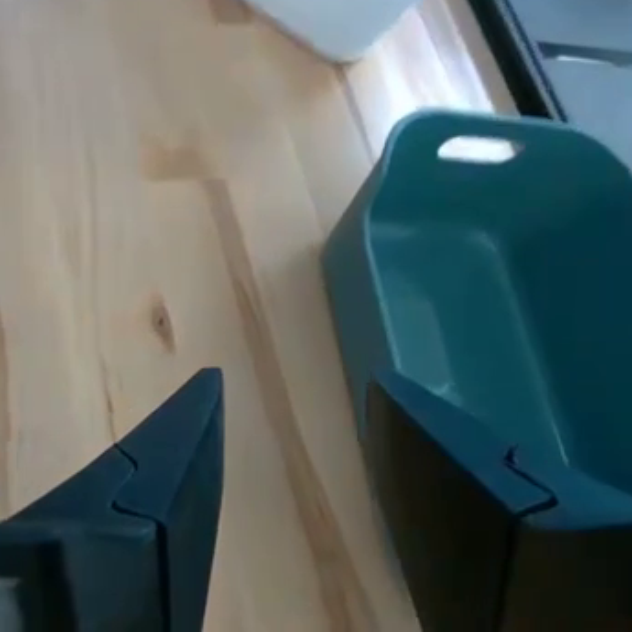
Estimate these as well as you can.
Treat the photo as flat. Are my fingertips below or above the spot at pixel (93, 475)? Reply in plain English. In the photo, the fingertips are above the spot at pixel (93, 475).
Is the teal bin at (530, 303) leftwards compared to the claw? No
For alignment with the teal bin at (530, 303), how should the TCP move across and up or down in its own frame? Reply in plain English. The sideways and vertical offset from the gripper's axis to the teal bin at (530, 303) is 138 millimeters right and 57 millimeters down.
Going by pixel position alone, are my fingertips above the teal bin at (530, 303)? No.
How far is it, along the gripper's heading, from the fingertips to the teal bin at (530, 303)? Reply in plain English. Along the tool axis, the teal bin at (530, 303) sits beyond the tool tip by 201 millimeters.
